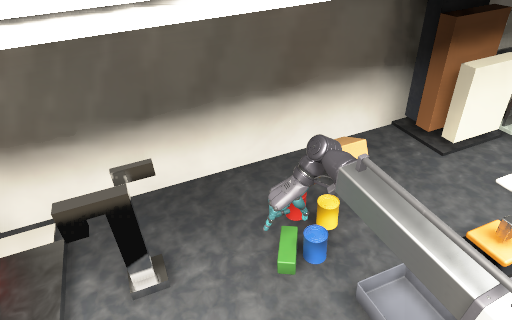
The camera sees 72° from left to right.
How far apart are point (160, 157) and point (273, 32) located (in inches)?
24.58

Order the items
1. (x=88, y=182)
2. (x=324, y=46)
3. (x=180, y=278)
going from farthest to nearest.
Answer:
1. (x=324, y=46)
2. (x=88, y=182)
3. (x=180, y=278)

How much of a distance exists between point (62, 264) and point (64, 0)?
87.9 centimetres

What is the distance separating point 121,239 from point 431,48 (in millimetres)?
1281

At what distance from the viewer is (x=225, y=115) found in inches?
53.99

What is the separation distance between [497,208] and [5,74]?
156.1cm

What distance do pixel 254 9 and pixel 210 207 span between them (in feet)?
2.855

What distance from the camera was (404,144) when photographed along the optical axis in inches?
58.52

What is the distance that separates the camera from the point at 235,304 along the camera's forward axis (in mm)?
914

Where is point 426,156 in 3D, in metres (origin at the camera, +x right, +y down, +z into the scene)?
(0.675, -0.014, 1.406)

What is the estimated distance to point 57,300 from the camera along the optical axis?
3.015 feet

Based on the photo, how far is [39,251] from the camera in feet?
3.488

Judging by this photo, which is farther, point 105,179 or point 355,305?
point 105,179

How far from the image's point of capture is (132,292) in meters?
0.926

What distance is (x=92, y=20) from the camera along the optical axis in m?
0.387

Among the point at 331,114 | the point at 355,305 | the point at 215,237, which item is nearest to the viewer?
the point at 355,305

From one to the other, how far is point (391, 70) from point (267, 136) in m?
0.632

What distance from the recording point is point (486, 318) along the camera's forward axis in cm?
51.6

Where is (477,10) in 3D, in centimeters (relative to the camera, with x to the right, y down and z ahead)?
(79.1, -53.4, 126.8)

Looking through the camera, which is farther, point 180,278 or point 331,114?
point 331,114

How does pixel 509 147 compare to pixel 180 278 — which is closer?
pixel 180 278

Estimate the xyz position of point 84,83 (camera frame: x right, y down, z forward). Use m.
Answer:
(-0.541, -0.241, 1.120)

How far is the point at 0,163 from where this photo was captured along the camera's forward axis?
1.145m
